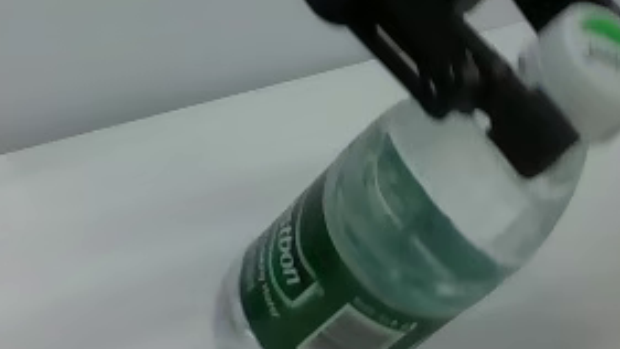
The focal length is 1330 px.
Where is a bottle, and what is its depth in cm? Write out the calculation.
Position in the image: (422, 219)
Endpoints: (366, 132), (493, 288)
Size in pixels = sqrt((493 - 366)**2 + (288 - 132)**2) = 201 px
Real size ~ 5.6 cm
Depth = focal length * real size / size in pixels = 1330 * 5.6 / 201 = 37.1 cm
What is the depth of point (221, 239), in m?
0.628
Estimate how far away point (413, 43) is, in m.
0.337
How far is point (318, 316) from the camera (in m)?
0.385
